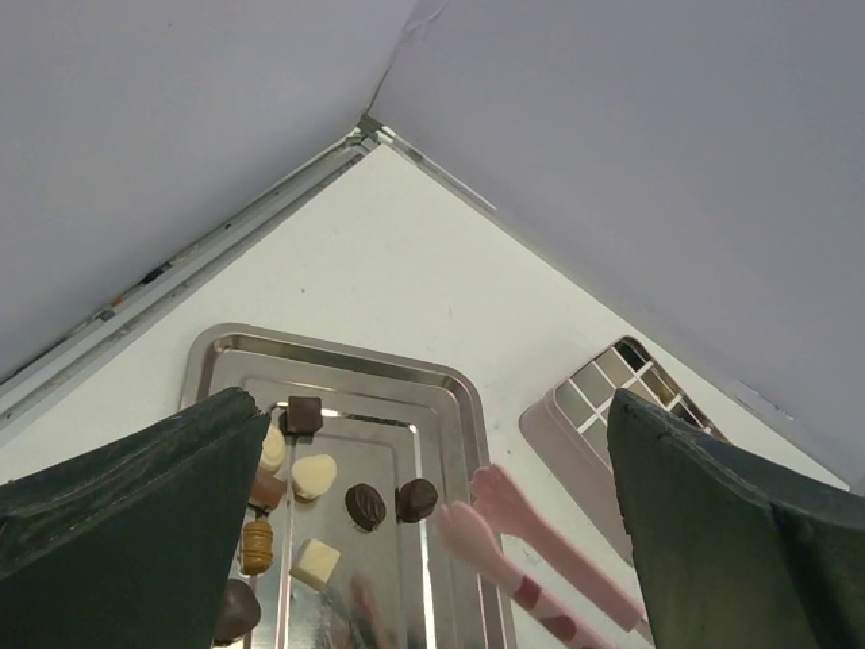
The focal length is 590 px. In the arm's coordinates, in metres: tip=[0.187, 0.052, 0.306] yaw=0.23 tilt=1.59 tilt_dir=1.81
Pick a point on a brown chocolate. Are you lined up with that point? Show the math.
Brown chocolate: at (238, 615)
Going straight down, the gripper lands at: (214, 643)
Error right in the image ≈ 0.008 m
Error up in the image ≈ 0.012 m
Image right, in the arm's axes = (cos(yaw), sin(yaw)) = (cos(0.23), sin(0.23)) = (0.974, 0.228)
Image up, in the arm's axes = (-sin(yaw), cos(yaw)) = (-0.228, 0.974)
Move = error right · image right + error up · image up = 0.008 · (0.974, 0.228) + 0.012 · (-0.228, 0.974) = (0.005, 0.014) m
Goal = tip + move = (0.187, 0.052) + (0.005, 0.014) = (0.192, 0.066) m
Distance to move = √(0.005² + 0.014²) = 0.015 m
Lined up (within 0.02 m)? 0.015 < 0.02, so yes
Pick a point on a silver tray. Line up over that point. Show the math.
Silver tray: at (406, 601)
Going straight down, the gripper lands at: (214, 643)
Error right in the image ≈ 0.126 m
Error up in the image ≈ 0.042 m
Image right, in the arm's axes = (cos(yaw), sin(yaw)) = (cos(0.23), sin(0.23)) = (0.974, 0.228)
Image up, in the arm's axes = (-sin(yaw), cos(yaw)) = (-0.228, 0.974)
Move = error right · image right + error up · image up = 0.126 · (0.974, 0.228) + 0.042 · (-0.228, 0.974) = (0.113, 0.070) m
Goal = tip + move = (0.187, 0.052) + (0.113, 0.070) = (0.300, 0.122) m
Distance to move = √(0.113² + 0.070²) = 0.133 m
Lined up before the move (within 0.02 m)? 0.133 ≥ 0.02, so no
